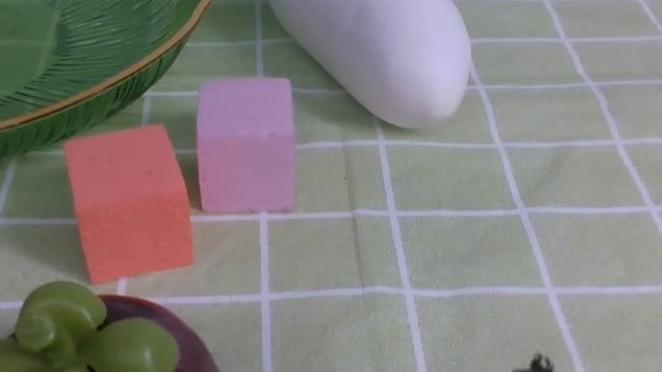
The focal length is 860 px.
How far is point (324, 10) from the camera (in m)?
0.34
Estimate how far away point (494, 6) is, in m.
0.42
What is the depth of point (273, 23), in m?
0.41
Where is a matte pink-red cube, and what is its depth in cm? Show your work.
Location: (247, 124)
Opposite edges: (244, 79), (248, 212)
Apparent size = sqrt((248 - 244)^2 + (212 - 79)^2) = 133 px
Actual size: about 4.7 cm
Distance from the camera = focal length * actual size / apparent size = 860 * 4.7 / 133 = 30.4 cm
